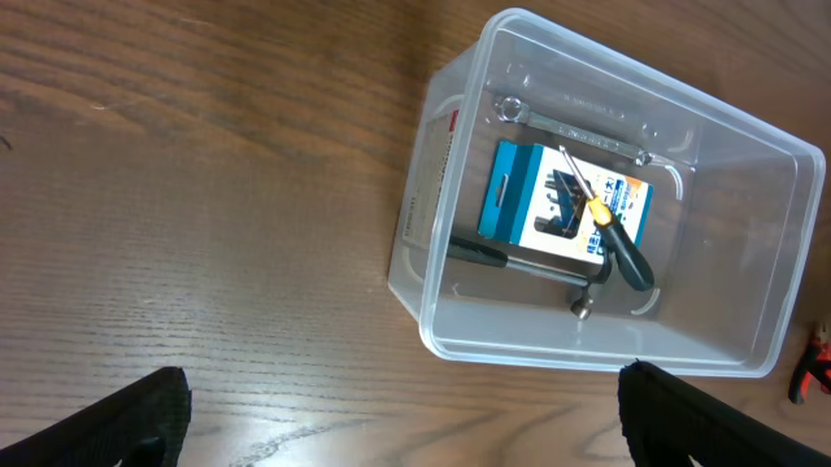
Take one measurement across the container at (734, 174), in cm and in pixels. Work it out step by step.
Physical size ≈ 18.5 cm
Edges: (572, 367), (641, 64)
Apparent size = √((641 − 572)² + (367 − 64)²) = 311 px
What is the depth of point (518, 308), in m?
0.352
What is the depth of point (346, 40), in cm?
27.7
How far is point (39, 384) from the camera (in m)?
0.237
